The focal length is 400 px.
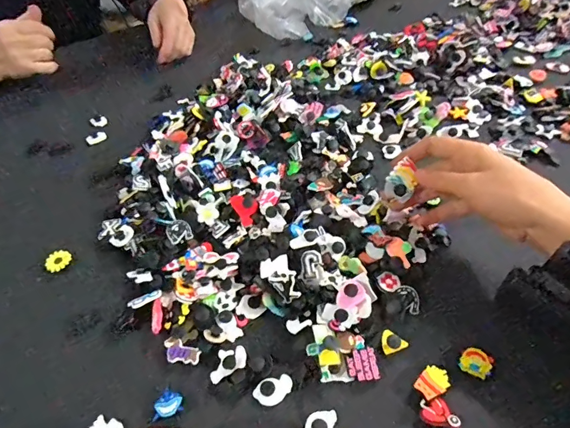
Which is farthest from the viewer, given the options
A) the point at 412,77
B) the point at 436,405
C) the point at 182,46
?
the point at 182,46

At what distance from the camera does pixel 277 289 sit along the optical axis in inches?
13.63

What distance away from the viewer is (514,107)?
0.521 meters

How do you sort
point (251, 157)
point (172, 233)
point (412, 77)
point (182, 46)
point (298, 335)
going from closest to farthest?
point (298, 335)
point (172, 233)
point (251, 157)
point (412, 77)
point (182, 46)

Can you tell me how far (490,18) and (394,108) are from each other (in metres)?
0.305

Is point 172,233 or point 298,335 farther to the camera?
point 172,233

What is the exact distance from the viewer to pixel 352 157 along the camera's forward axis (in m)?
0.486

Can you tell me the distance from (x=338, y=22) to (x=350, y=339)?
0.611 m

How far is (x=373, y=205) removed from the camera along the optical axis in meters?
0.404

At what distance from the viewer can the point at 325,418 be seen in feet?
0.962

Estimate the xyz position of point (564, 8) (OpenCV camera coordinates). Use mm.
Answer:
(489, -360, 697)

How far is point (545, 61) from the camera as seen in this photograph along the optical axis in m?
0.602

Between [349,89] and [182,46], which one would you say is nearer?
[349,89]

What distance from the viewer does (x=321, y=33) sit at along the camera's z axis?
696 millimetres

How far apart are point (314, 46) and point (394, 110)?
0.224m

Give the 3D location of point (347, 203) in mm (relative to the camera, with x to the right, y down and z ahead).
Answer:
(64, -11, 406)

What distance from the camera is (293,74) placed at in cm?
60.2

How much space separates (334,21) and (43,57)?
48.6cm

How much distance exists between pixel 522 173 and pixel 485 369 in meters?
0.153

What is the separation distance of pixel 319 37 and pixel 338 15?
58mm

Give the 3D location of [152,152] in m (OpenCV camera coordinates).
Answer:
(-0.163, -0.075, 0.489)

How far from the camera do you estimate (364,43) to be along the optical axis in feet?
2.125
